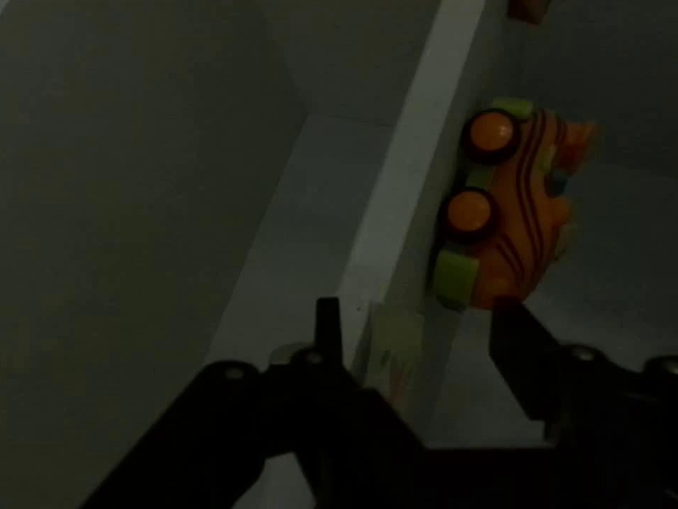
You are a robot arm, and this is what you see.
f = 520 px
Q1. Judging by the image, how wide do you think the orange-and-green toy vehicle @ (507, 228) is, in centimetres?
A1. 6.6 cm

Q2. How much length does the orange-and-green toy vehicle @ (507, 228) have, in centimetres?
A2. 11.0 cm

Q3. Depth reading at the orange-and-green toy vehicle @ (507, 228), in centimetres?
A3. 26.3 cm

